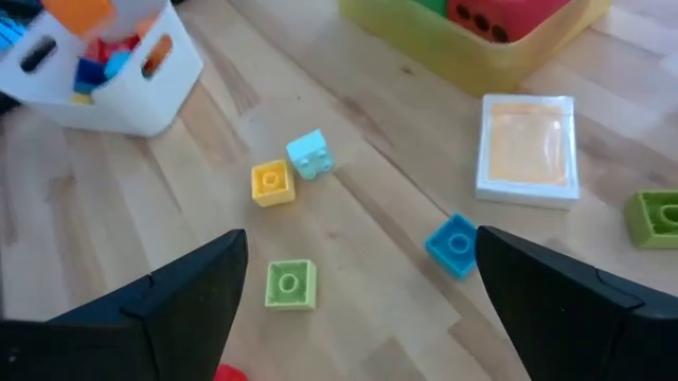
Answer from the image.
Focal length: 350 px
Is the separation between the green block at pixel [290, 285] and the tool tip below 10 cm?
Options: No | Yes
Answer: No
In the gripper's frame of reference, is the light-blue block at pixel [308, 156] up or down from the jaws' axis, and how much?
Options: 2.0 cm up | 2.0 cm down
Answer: 2.0 cm down
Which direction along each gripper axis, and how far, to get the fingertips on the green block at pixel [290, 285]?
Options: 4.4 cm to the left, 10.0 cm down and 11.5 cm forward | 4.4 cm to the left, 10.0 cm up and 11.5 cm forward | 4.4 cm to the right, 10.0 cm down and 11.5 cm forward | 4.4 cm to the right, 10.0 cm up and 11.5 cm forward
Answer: 4.4 cm to the left, 10.0 cm down and 11.5 cm forward
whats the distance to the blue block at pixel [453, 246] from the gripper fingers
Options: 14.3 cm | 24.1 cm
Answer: 14.3 cm
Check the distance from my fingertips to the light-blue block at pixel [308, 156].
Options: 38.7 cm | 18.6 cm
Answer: 18.6 cm
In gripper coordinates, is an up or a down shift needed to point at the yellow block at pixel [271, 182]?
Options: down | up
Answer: down
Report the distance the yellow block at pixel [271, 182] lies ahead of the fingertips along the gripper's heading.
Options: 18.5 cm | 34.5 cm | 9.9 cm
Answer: 18.5 cm
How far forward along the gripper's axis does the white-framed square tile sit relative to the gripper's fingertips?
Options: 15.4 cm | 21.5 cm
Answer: 15.4 cm
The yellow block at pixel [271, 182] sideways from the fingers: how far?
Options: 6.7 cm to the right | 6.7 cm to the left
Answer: 6.7 cm to the left
